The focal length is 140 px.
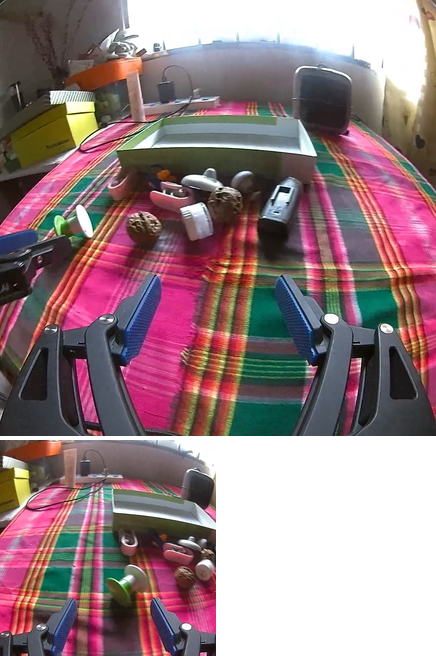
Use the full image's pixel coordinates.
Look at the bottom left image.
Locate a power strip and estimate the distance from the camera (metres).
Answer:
[91, 477], 0.486 metres

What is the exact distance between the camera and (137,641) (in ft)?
0.34

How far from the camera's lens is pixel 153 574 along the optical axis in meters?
0.17

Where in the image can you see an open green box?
(159,515)

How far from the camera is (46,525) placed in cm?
24.7

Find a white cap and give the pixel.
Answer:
(204, 569)

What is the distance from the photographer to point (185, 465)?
0.58 metres

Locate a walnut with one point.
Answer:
(184,577)

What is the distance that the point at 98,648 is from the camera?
3.84 inches

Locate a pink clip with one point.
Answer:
(178,555)

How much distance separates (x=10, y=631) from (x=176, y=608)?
7.52 inches

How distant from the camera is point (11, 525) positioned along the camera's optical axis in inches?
10.08

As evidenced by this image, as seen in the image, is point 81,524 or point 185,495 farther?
point 185,495

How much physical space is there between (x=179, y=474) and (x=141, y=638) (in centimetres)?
82.2

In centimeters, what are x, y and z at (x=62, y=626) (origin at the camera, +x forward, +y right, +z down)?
(7.3, -3.1, 5.0)

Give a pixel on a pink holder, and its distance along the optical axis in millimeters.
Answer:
[128, 544], 195 millimeters

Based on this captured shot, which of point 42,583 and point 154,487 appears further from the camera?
point 154,487

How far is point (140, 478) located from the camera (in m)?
0.66

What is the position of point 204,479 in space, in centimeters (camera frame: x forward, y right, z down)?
(32.1, 31.2, -24.1)

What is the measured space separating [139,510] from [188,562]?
17.3 cm

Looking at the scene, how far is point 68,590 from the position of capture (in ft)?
0.47

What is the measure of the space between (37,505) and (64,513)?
0.372 feet

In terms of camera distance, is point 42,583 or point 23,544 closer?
point 42,583
